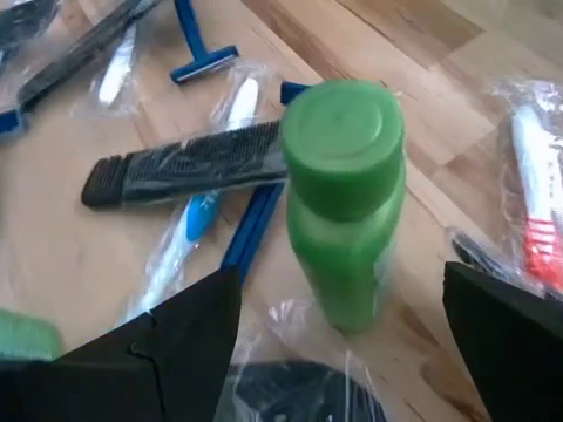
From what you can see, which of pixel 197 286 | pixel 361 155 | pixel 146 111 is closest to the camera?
pixel 361 155

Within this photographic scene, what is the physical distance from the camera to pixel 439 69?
19.4 centimetres

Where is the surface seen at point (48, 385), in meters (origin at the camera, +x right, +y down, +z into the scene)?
(-0.023, 0.017, 0.039)

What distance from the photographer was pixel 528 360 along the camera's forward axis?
6.7cm

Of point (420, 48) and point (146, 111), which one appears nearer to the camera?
point (420, 48)

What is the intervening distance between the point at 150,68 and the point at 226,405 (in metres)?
0.197

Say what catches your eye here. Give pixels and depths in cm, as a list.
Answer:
- green bottle (343, 201): 7.3 cm

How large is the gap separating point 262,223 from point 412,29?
144mm

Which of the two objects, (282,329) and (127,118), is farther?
(127,118)

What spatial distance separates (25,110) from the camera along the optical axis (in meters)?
0.238

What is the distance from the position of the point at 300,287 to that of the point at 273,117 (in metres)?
0.093

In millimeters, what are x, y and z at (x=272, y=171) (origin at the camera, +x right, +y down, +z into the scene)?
(-3, -16, 159)

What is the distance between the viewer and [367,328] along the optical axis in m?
0.143

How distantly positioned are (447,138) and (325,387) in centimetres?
12.2

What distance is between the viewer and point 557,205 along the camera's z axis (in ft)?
0.469

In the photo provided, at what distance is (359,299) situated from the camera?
108 millimetres

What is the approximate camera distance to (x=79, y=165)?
0.215m

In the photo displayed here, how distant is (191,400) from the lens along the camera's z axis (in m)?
0.074
